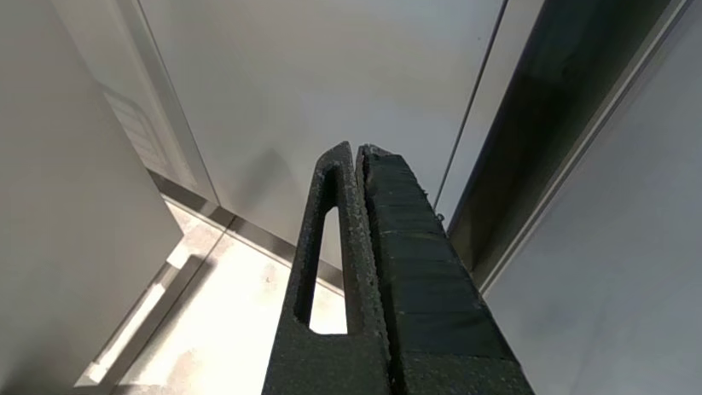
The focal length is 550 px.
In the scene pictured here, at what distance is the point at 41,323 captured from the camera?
0.616 m

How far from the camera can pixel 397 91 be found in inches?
16.39

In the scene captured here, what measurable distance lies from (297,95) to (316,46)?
3.02 inches

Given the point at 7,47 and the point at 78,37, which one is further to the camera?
the point at 78,37

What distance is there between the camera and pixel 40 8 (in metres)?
0.415

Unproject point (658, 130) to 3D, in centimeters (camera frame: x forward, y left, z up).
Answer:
(22.0, -12.0, 2.6)

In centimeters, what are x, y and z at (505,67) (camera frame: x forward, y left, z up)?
(35.0, -9.7, 8.3)

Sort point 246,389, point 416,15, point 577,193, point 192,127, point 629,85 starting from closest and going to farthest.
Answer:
point 629,85, point 577,193, point 416,15, point 192,127, point 246,389

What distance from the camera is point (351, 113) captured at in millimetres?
467

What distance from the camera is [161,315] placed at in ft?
2.920

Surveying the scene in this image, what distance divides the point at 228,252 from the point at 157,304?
0.477 ft

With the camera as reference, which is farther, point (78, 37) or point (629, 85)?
point (78, 37)

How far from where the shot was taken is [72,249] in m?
0.602

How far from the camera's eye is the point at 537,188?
0.316 metres

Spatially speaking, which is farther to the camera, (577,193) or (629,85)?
(577,193)

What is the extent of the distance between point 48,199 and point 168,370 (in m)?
0.423

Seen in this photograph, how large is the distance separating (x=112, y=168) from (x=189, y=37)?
0.204 metres

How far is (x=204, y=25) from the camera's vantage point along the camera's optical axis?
462 millimetres

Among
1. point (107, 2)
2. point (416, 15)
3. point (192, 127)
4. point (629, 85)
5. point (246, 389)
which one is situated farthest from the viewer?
point (246, 389)

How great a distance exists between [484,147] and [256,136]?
0.871 ft

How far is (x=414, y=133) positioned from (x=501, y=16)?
0.144 meters

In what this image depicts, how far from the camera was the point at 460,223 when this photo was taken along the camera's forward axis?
1.762 ft

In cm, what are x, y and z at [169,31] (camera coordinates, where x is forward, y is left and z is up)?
(49.7, 17.2, 15.7)
